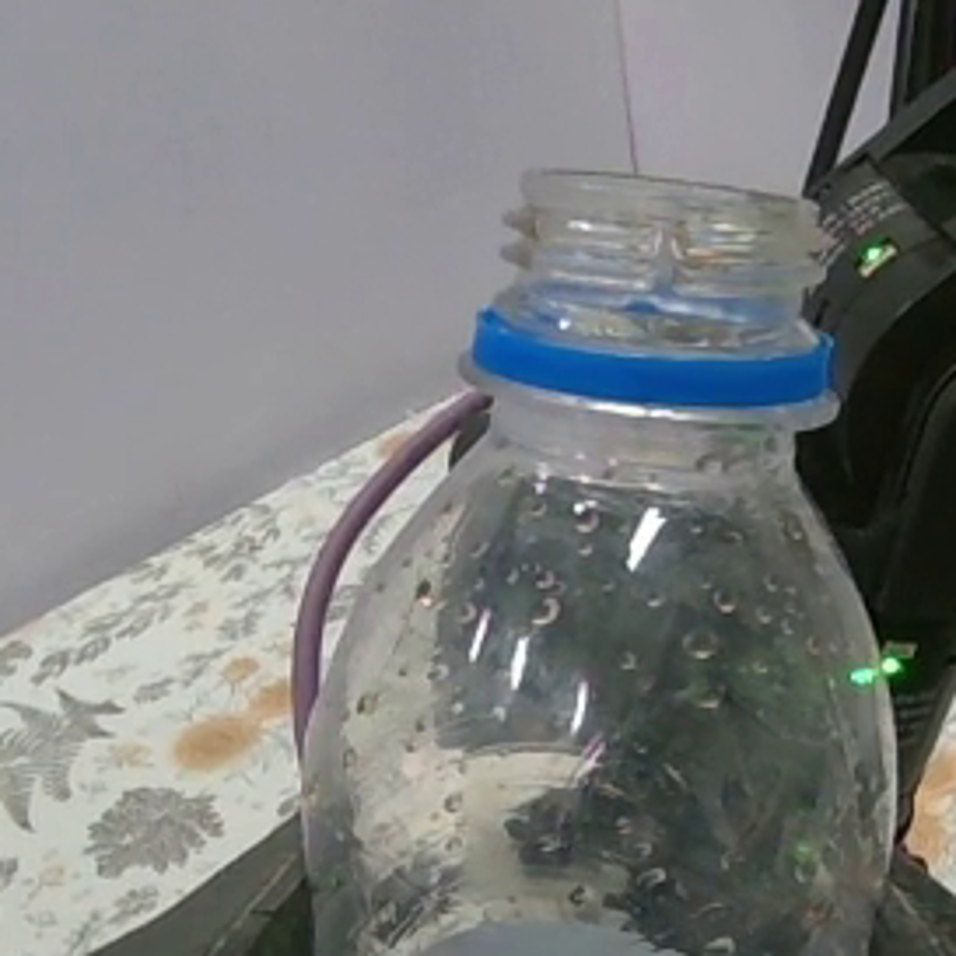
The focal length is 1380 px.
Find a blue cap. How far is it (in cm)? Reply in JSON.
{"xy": [604, 372], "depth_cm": 10.7}
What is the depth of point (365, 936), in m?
0.117
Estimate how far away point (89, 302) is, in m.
0.737
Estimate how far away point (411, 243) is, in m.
0.885
